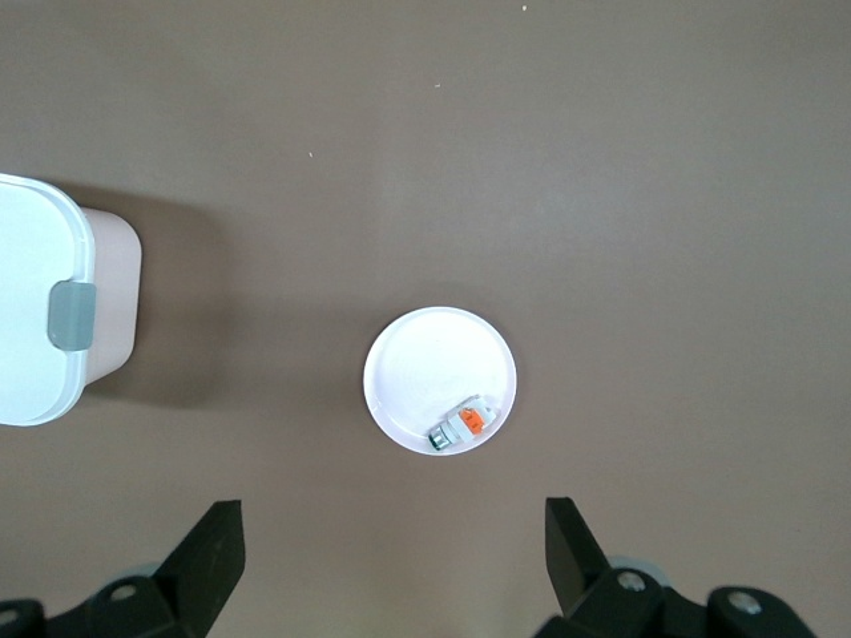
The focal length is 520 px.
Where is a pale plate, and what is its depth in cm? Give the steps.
Position in the image: (426, 354)
Edge pixels: (363, 381), (516, 381)
Span in pixels = 516 - 363 = 153 px
True span ≈ 18.6 cm
Depth = focal length × true span / span in pixels = 520 × 18.6 / 153 = 63.2 cm
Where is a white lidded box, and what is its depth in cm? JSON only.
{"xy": [32, 266], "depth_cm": 47.3}
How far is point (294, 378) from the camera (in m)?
0.643
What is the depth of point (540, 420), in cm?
64.4
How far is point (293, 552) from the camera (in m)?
0.674
